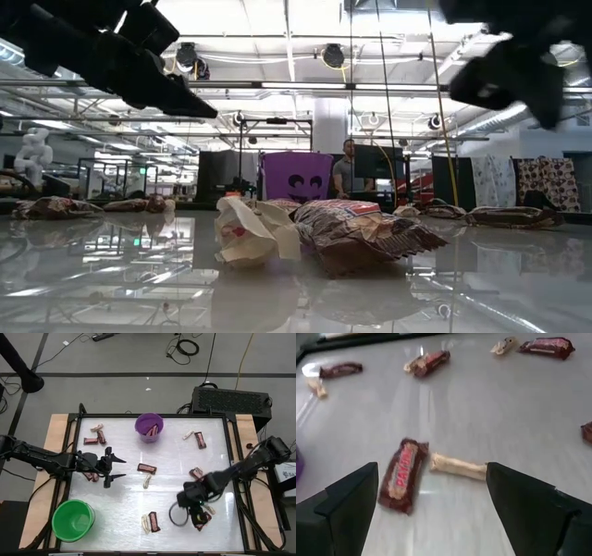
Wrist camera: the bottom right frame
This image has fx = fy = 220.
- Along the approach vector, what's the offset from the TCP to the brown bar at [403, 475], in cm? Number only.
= 12
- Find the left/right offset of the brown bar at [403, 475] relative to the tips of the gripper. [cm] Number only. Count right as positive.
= -2
